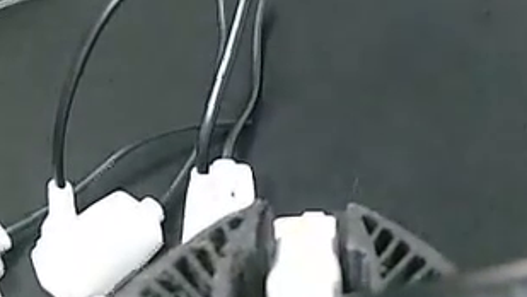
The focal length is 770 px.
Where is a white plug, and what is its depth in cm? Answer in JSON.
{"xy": [295, 294], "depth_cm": 11.5}
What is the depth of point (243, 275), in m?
0.109
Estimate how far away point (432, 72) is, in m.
0.411
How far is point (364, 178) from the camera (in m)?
0.361
